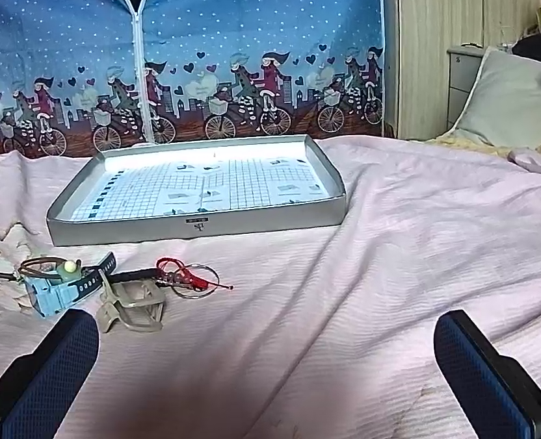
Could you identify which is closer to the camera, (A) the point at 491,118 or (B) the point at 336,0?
(A) the point at 491,118

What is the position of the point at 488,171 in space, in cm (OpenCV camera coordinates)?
(29.4, -6.1, 47.9)

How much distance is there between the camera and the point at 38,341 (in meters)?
0.255

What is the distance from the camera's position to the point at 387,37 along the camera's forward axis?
3.991 ft

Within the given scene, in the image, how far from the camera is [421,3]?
1.164 meters

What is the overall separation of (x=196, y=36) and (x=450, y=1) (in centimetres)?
89.4

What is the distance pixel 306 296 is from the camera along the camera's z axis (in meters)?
0.321

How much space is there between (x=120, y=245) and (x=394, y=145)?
0.464 metres

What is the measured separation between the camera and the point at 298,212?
0.432m

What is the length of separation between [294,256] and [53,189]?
0.411 meters

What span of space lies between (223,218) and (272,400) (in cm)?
23.2

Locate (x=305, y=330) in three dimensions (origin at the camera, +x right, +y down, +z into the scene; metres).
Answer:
(0.026, 0.083, 0.290)

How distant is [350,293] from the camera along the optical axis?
32.0 centimetres

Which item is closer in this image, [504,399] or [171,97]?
[504,399]

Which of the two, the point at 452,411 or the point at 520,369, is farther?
the point at 452,411

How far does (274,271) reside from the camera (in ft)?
1.242

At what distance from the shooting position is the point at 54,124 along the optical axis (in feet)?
3.747

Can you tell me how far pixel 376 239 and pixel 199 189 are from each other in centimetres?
25.7

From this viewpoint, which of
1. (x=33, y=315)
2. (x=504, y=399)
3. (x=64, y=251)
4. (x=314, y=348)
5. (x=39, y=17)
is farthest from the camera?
(x=39, y=17)

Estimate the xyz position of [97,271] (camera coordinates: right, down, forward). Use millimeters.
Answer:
(-165, 51, 355)

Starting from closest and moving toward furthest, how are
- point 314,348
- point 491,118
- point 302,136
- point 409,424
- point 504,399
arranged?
point 504,399, point 409,424, point 314,348, point 302,136, point 491,118

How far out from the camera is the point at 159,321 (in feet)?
1.006

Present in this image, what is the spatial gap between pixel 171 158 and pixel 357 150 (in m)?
0.309
